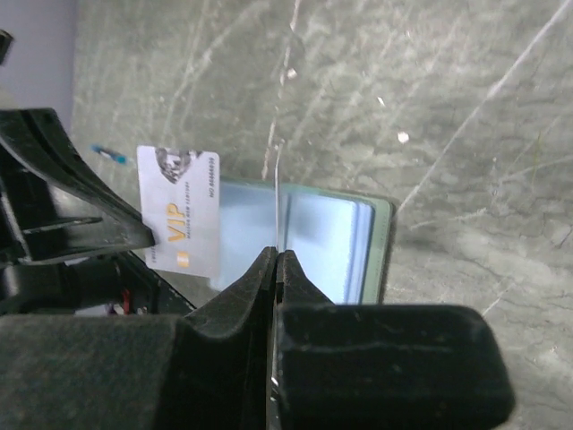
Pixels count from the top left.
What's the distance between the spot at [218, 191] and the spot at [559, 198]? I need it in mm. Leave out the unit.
184
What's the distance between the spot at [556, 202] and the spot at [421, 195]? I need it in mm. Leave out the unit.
69
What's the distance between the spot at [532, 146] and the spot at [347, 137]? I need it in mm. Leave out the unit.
113
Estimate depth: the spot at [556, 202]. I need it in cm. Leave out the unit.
17.4
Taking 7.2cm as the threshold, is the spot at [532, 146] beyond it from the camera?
yes
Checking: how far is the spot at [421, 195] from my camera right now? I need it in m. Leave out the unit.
0.219
